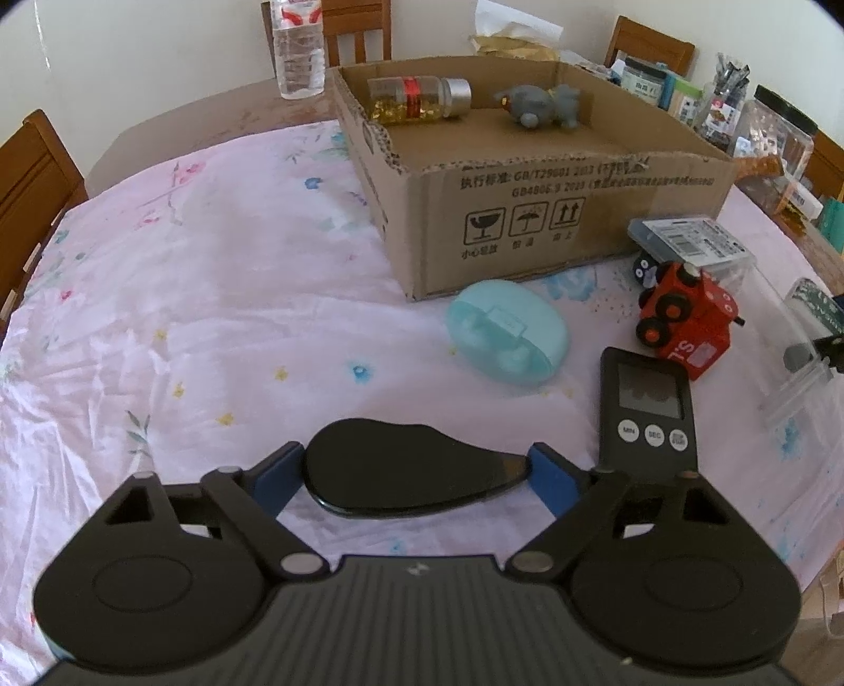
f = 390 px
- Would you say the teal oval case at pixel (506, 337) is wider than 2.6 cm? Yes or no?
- Yes.
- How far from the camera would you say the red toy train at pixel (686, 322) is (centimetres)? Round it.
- About 15 cm.
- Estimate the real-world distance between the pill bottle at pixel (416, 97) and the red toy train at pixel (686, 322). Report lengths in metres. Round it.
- About 0.27 m.
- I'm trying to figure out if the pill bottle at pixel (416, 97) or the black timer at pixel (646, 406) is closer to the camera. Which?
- The black timer.
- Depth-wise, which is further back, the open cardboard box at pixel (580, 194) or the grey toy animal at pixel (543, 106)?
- The grey toy animal.
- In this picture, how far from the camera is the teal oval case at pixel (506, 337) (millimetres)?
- About 165 mm.
